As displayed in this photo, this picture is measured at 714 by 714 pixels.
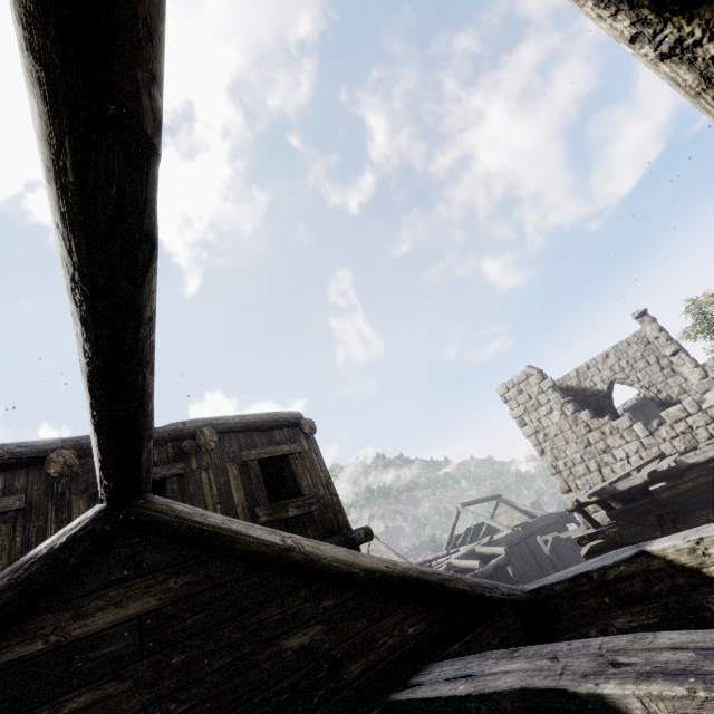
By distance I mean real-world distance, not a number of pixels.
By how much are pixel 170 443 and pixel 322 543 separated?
4.00 m

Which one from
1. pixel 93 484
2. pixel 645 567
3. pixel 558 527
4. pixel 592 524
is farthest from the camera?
pixel 558 527

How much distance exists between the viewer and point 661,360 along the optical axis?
16328mm

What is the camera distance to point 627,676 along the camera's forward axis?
72.9 inches

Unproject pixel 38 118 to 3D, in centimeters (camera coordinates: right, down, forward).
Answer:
(-121, -91, 136)

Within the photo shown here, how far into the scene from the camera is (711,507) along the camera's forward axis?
10.4 metres

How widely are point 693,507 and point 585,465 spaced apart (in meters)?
3.22

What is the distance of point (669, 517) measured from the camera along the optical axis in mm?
10898

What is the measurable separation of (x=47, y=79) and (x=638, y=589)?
19.0ft

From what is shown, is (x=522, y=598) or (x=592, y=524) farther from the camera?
(x=592, y=524)

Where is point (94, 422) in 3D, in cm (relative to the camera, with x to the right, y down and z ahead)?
(-193, 48, 262)

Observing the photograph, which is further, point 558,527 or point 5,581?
point 558,527

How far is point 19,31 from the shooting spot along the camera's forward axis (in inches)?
47.1

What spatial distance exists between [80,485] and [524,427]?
48.9ft

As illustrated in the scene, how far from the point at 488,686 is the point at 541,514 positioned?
32.5 m

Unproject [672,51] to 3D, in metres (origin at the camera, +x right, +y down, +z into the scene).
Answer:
(0.91, -0.88, 1.03)

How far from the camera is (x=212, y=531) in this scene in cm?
356

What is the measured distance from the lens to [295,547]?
12.4 feet

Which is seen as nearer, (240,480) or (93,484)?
(93,484)

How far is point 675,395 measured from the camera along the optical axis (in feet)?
52.2

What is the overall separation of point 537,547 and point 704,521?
18.2 meters

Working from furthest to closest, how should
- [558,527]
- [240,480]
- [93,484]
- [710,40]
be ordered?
[558,527] > [240,480] > [93,484] > [710,40]

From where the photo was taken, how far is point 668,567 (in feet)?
11.5
